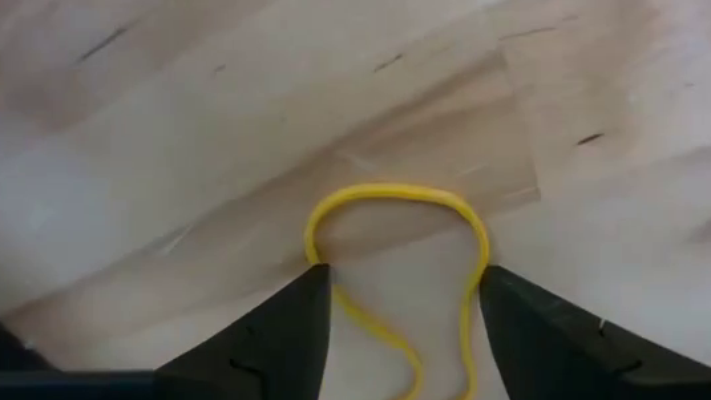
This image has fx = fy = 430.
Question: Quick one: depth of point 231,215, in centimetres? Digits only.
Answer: 11.5

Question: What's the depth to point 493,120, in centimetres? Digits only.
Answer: 9.4

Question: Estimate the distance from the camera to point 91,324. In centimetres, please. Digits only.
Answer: 14.6

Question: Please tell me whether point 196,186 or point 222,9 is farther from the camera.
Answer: point 196,186

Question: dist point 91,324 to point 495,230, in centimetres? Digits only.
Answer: 13.5

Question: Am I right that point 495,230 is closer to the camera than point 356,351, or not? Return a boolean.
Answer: True

